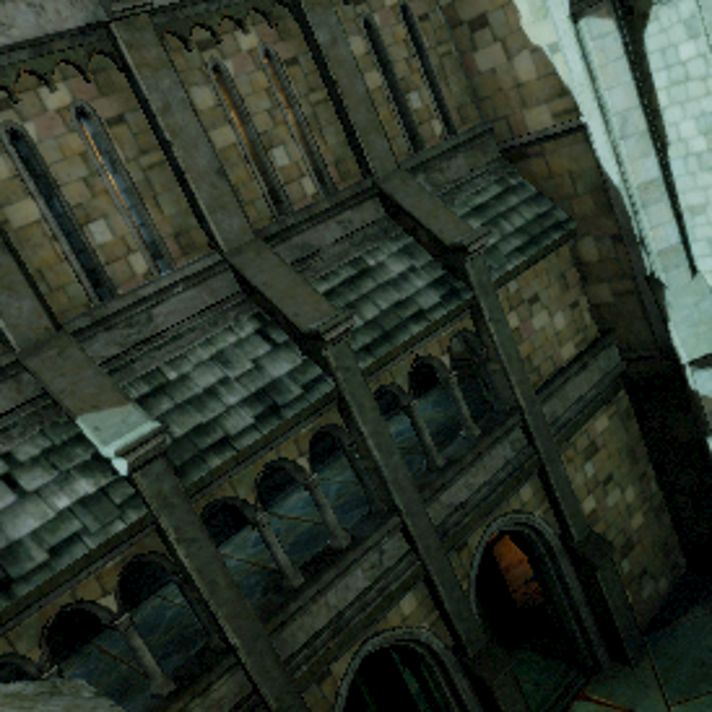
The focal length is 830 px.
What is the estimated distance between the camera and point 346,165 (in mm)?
14501

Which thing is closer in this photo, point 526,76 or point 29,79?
point 29,79

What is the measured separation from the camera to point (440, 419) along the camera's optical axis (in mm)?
18686

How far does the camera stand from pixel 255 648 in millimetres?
11438

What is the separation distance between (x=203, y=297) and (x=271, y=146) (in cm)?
274

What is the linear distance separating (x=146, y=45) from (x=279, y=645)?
8.63 metres

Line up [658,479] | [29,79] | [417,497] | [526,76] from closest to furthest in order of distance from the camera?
[29,79] → [417,497] → [526,76] → [658,479]

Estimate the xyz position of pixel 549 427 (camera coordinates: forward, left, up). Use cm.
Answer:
(1532, -373, -138)

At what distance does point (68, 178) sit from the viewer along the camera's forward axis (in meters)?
11.9

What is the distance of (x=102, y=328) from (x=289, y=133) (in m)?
4.45

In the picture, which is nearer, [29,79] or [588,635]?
[29,79]

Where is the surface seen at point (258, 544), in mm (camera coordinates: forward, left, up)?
(16691, 1801, -3756)

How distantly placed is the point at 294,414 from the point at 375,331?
79.8 inches

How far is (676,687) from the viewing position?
1486 centimetres

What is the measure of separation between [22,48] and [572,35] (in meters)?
8.34

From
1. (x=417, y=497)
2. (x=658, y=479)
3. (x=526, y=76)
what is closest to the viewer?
(x=417, y=497)

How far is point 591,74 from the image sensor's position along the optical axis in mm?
13732

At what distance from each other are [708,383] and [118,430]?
9968mm

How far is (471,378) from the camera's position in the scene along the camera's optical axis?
803 inches

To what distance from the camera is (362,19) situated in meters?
14.8

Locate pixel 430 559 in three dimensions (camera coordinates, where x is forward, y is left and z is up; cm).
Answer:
(1325, -127, -332)

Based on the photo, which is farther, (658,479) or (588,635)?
(658,479)

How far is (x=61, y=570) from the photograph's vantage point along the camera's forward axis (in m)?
10.2
